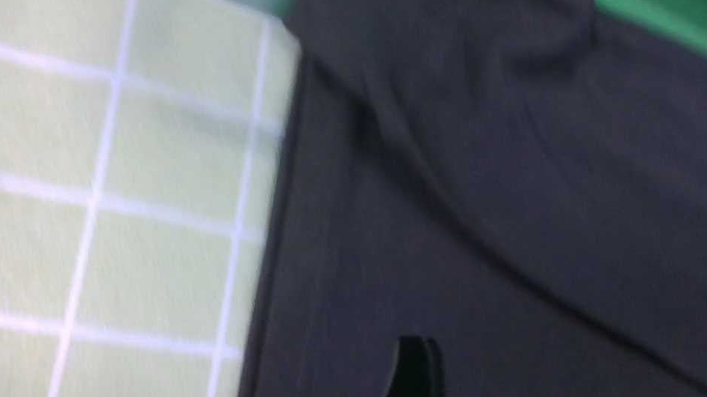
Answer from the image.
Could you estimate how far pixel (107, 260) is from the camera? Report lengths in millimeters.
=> Roughly 203 millimeters.
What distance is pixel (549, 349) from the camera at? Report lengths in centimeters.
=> 27.2 centimeters.
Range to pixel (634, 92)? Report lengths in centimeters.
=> Somewhere near 31.1 centimeters.
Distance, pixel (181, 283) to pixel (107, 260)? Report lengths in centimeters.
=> Around 2.3 centimeters.
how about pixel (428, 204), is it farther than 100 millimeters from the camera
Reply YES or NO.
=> YES
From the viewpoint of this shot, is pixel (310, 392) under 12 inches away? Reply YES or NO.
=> YES
